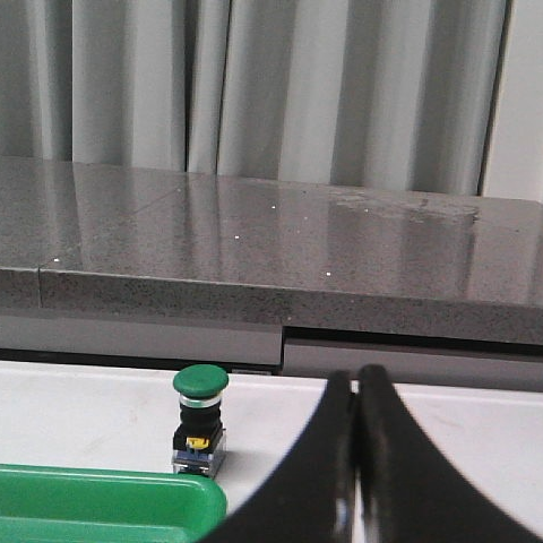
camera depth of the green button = 399 mm
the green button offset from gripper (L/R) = Left 111 mm
